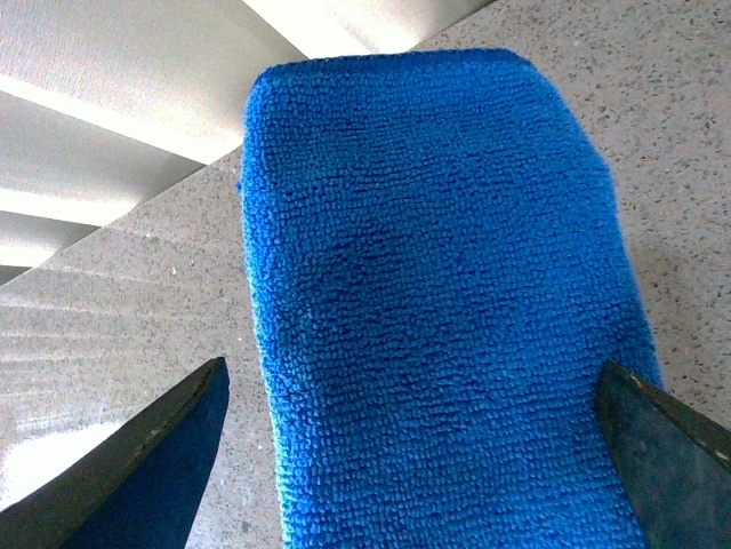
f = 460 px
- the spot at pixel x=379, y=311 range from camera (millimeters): 107
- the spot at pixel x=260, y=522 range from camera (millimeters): 314
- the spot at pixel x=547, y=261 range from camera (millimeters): 111
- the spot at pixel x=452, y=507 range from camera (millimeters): 96
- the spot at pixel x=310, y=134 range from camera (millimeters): 121
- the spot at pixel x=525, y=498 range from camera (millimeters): 97
